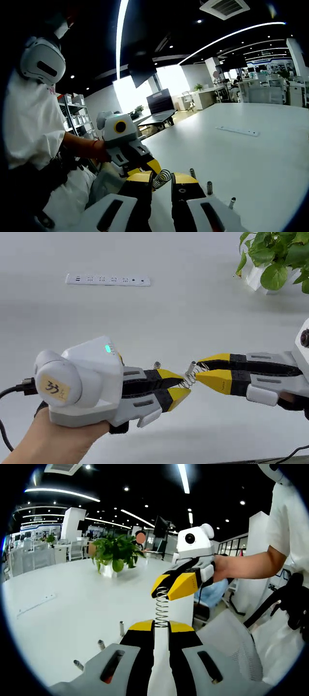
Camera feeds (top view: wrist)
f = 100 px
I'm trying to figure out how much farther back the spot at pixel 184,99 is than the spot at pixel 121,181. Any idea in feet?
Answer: 13.7 ft
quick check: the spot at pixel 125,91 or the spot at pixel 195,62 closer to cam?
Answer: the spot at pixel 125,91
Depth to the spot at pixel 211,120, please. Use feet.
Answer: 2.4 ft
